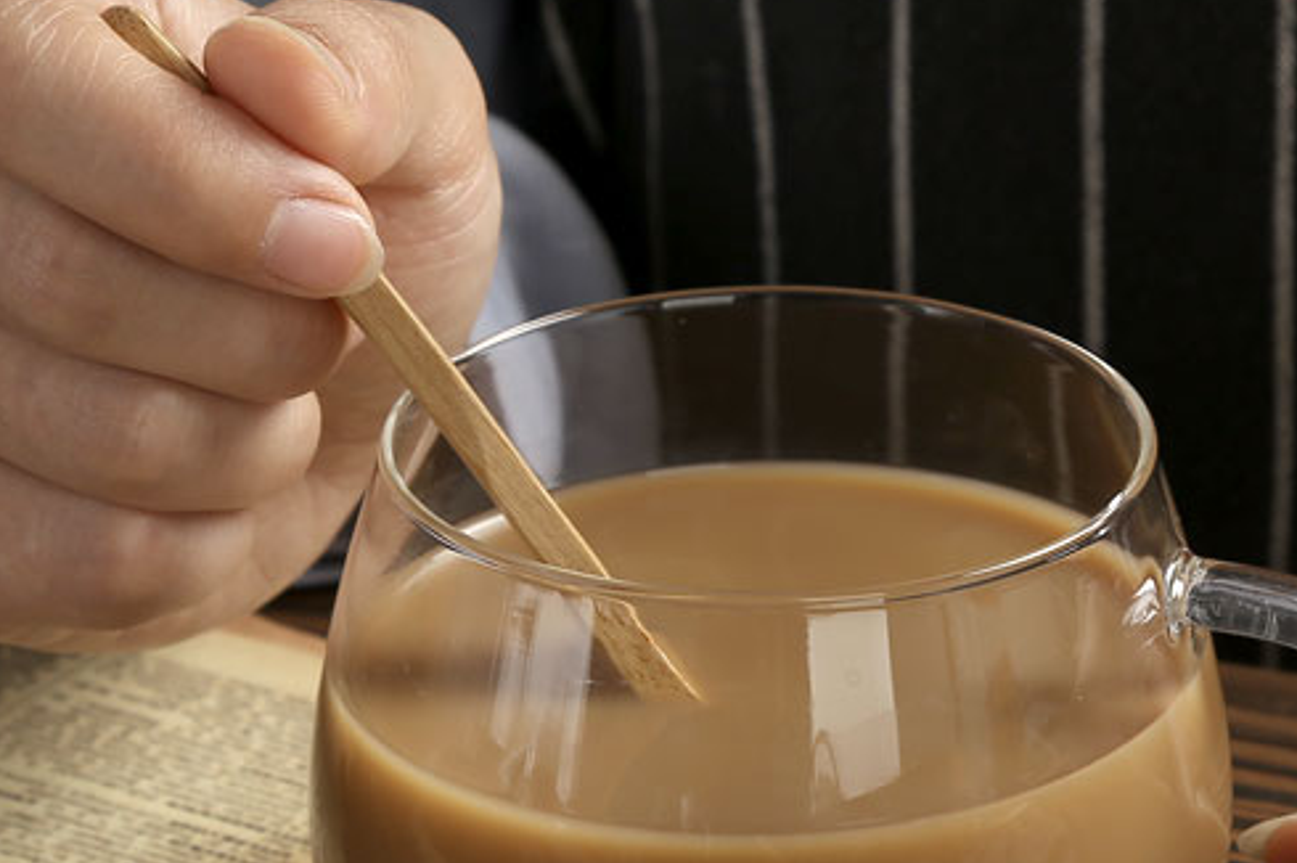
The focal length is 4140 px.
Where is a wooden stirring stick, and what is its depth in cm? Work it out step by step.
Location: (464, 424)
Edge pixels: (131, 6), (681, 694)
Apparent size = √((681 - 131)² + (694 - 6)²) = 881 px
True size ≈ 10.3 cm
Depth = focal length · true size / apparent size = 4140 · 10.3 / 881 = 48.4 cm
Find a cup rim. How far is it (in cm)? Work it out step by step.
Location: (776, 599)
Edge pixels: (379, 472), (1152, 446)
Apparent size = √((1152 - 379)² + (472 - 446)²) = 773 px
True size ≈ 8.7 cm
Depth = focal length · true size / apparent size = 4140 · 8.7 / 773 = 46.6 cm
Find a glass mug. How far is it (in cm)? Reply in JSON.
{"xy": [821, 742], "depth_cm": 45.6}
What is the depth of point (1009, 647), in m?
0.463
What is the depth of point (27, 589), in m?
0.556
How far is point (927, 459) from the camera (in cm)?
53.8
